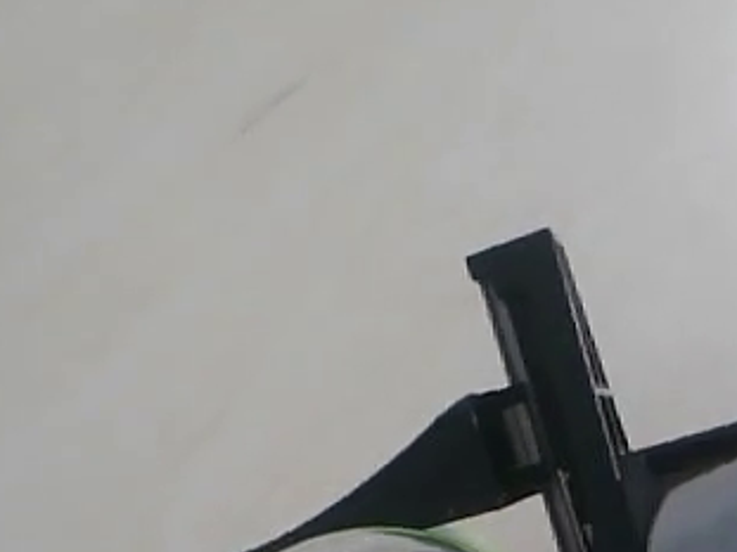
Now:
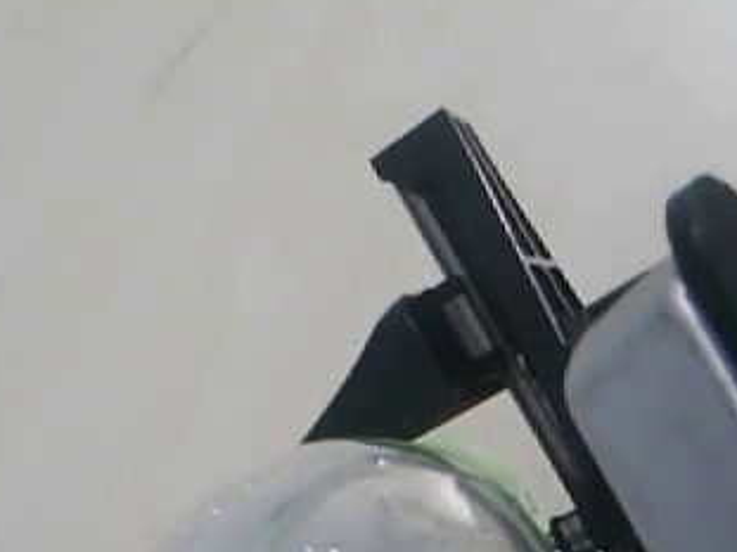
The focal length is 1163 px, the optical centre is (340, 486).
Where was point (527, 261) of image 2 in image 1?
[597, 392]
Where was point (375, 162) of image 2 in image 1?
[470, 260]
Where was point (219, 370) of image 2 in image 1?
[240, 399]
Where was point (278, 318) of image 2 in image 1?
[308, 362]
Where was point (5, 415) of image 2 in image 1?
[19, 395]
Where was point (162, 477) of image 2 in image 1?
[163, 491]
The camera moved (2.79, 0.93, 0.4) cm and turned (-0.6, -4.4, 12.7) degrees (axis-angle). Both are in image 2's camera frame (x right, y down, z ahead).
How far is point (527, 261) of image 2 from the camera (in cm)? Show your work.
In image 1: (597, 392)
Lens distortion: small
With the camera's turn undone = (597, 392) rotated by (0.6, 4.4, -12.7) degrees = (663, 313)
Parallax in x = 663 - 527 = 136 px
Pixels from centre = 663 - 340 = 323 px
Depth = (focal length · move right - pixels from centre · move ahead) / parallax = (1163 · 2.79 - 323 · 0.4) / 136 = (3244.77 - 129.2) / 136 = 3115.57 / 136 = 22.9 cm
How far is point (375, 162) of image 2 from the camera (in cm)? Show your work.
In image 1: (470, 260)
Lens distortion: small
With the camera's turn undone = (470, 260) rotated by (0.6, 4.4, -12.7) degrees = (506, 212)
Parallax in x = 506 - 375 = 131 px
Pixels from centre = 506 - 340 = 166 px
Depth = (focal length · move right - pixels from centre · move ahead) / parallax = (1163 · 2.79 - 166 · 0.4) / 131 = (3244.77 - 66.4) / 131 = 3178.37 / 131 = 24.3 cm
